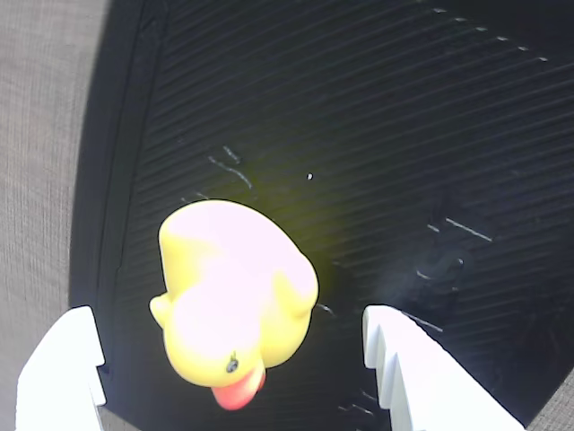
What distance separates the point at (63, 68) from the camera (cm)? Answer: 11.1 cm.
Can you estimate how far the point at (423, 158) is from the point at (136, 162) (cm)? Answer: 6.7 cm.
The point at (469, 209) to the point at (68, 39), how far (cm)? Answer: 10.8 cm.
Please report the distance between the lens and the point at (469, 209). In cm, please. Answer: 9.7 cm.
Where along the depth axis is the point at (136, 162), counting from the camera (cm)? Answer: 11.2 cm.
what is distance of the point at (68, 39) to the camera
In cm, please. Answer: 10.7 cm.
From the camera, how far is the point at (358, 88) (cm)? Answer: 9.4 cm.
